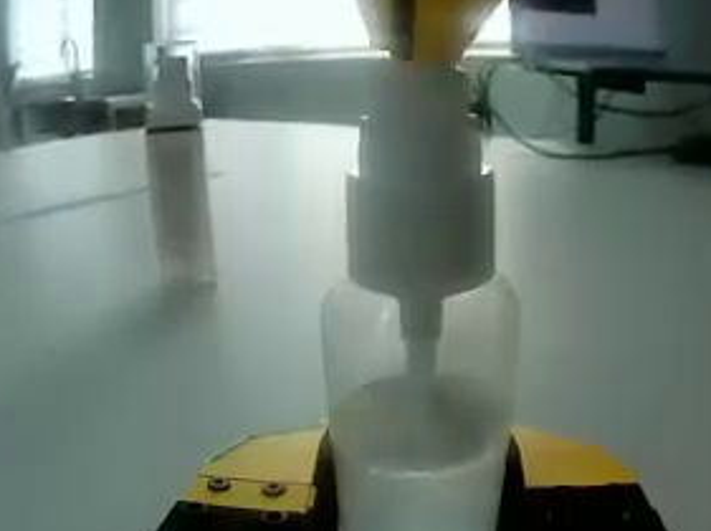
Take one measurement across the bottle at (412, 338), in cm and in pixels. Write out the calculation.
Actual size: about 3.1 cm
Edge pixels: (325, 338), (517, 338)
Size in the image = 517 - 325 = 192 px
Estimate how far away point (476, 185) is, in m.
0.076
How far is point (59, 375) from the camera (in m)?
0.168
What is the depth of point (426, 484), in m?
0.081
